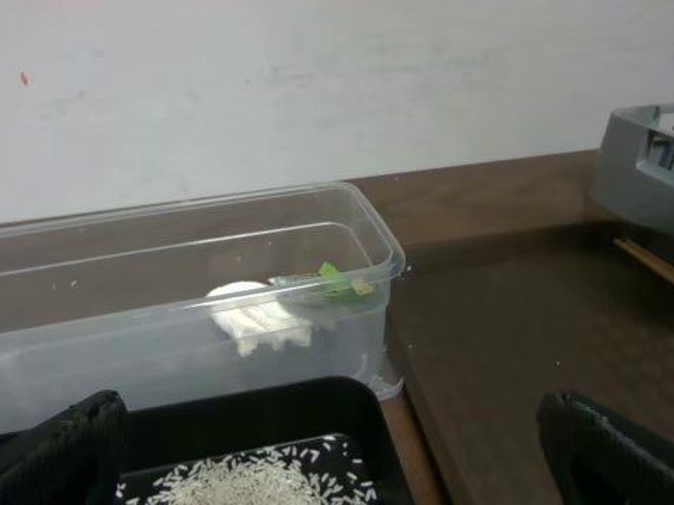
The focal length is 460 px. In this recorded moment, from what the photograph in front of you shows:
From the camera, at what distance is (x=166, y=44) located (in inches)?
19.73

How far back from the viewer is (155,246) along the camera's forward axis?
1.141 ft

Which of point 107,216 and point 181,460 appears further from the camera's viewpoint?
point 107,216

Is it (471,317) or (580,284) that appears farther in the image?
(580,284)

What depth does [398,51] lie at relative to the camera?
556mm

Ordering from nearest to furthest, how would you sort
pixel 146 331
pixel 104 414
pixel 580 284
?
pixel 104 414
pixel 146 331
pixel 580 284

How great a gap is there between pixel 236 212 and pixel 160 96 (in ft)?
0.864

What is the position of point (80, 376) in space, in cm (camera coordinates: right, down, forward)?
(-14.0, 6.8, 24.6)

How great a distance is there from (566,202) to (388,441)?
42.1 cm

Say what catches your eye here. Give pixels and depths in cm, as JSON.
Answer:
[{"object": "serving tray", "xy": [539, 323], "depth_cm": 35.8}]

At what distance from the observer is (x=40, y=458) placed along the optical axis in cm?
7.1

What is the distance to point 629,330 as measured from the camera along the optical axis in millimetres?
348

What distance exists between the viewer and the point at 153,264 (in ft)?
1.164

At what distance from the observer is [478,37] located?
569mm

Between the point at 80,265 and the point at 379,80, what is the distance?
1.325 ft

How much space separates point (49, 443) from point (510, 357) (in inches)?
12.30

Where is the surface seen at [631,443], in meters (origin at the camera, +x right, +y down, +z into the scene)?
(0.044, 0.029, 0.068)

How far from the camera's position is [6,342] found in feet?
0.731
